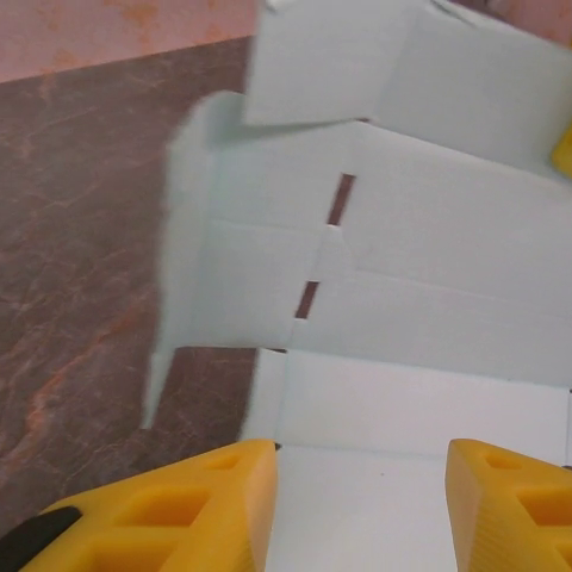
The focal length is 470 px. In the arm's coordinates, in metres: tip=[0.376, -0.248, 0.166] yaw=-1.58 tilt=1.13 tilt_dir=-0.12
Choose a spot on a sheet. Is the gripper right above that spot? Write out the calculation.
Sheet: pixel (480, 274)
Where the gripper would land: (292, 561)
Offset right in the image ≈ 0.056 m
Offset up in the image ≈ 0.086 m
Image right, in the arm's axes = (cos(yaw), sin(yaw)) = (cos(-1.58), sin(-1.58)) = (-0.009, -1.000)
Image up, in the arm's axes = (-sin(yaw), cos(yaw)) = (1.000, -0.009)
Move = offset right * image right + offset up * image up = 0.056 * (-0.009, -1.000) + 0.086 * (1.000, -0.009) = (0.085, -0.057) m
New position = tip + move = (0.376, -0.248) + (0.085, -0.057) = (0.461, -0.305) m
Distance to move = sqrt(0.085^2 + (-0.057)^2) = 0.102 m
Lined up (within 0.02 m)? 0.102 >= 0.02, so no
